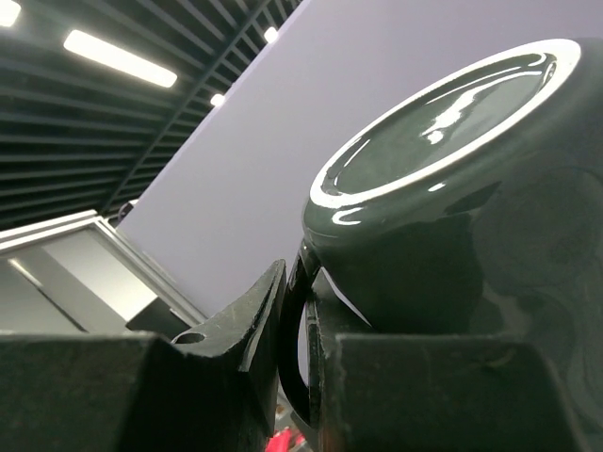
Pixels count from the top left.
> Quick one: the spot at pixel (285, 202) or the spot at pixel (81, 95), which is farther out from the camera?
the spot at pixel (81, 95)
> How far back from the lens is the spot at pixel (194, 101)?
330cm
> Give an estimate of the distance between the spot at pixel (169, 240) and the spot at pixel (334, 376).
79cm
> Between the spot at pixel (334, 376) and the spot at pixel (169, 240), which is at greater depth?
the spot at pixel (169, 240)
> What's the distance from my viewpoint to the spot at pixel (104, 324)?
282cm
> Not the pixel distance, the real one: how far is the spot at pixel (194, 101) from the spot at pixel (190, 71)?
41cm
